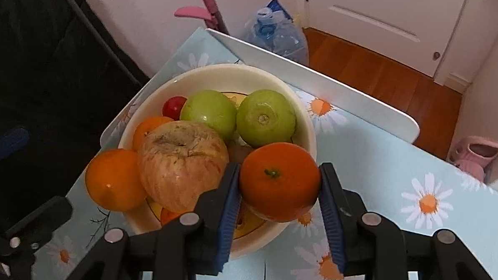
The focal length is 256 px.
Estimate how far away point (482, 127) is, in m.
0.66
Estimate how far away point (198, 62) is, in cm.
29.1
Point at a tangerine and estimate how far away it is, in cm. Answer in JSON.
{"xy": [279, 185], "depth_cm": 9.7}
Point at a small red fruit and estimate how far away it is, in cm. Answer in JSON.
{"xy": [174, 106], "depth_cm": 25.0}
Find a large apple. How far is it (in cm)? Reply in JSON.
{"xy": [184, 164], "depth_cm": 15.1}
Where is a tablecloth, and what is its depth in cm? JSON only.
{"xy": [443, 218], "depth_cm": 18.1}
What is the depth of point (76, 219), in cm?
21.7
